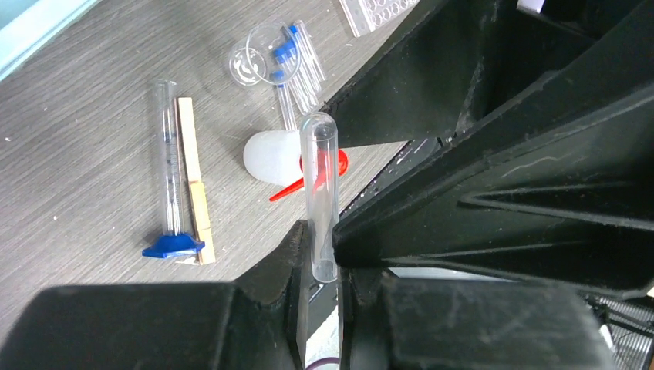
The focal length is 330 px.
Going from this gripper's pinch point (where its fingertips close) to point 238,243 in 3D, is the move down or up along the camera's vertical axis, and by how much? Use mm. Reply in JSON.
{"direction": "down", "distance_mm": 48}

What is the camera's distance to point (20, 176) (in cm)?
27.6

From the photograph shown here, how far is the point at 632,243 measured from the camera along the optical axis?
0.086 metres

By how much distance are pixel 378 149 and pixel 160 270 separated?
32.7 centimetres

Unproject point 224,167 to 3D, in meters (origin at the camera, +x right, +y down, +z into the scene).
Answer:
(-0.114, -0.022, 0.372)

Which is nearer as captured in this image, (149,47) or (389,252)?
(389,252)

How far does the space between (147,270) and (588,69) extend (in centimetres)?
37.8

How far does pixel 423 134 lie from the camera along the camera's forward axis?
14.3 centimetres

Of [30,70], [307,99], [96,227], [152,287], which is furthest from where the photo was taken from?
[307,99]

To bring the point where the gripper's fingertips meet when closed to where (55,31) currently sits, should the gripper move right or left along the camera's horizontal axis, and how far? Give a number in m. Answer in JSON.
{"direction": "left", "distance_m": 0.141}

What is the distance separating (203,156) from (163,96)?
0.070m

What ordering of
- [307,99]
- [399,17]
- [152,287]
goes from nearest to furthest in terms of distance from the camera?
[152,287] < [307,99] < [399,17]

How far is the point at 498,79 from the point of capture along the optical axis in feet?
0.439

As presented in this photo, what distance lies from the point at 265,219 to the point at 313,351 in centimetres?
21.3

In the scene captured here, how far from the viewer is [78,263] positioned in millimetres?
306

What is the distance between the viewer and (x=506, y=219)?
85 millimetres

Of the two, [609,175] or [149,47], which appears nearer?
[609,175]

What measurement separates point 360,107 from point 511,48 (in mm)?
61

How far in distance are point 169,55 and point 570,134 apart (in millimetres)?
353

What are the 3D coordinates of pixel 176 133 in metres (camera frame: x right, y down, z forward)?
(-0.152, -0.054, 0.335)

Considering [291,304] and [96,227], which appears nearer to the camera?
[291,304]

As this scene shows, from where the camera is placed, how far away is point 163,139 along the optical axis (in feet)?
1.083

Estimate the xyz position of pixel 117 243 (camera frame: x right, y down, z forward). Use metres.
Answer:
(-0.204, 0.055, 0.322)

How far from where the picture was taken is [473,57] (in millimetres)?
125

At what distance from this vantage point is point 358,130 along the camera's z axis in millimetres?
135

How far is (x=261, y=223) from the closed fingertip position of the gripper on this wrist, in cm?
26.9

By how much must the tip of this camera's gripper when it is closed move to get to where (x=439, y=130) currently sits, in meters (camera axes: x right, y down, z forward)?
(0.051, -0.042, -0.007)
